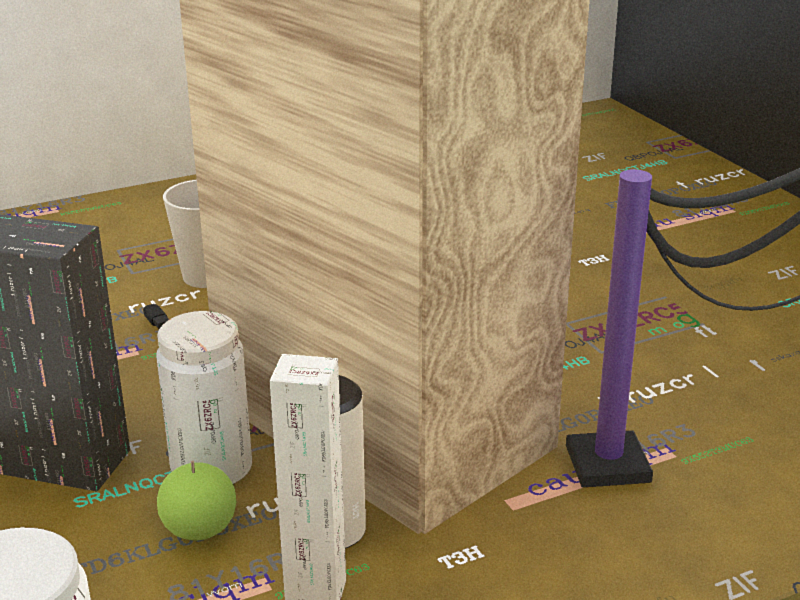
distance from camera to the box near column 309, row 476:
0.815 metres
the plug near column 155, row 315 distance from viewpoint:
1.226 metres
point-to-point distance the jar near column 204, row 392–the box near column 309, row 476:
0.164 metres
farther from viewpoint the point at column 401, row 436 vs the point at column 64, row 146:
the point at column 64, row 146
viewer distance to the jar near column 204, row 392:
0.942 metres
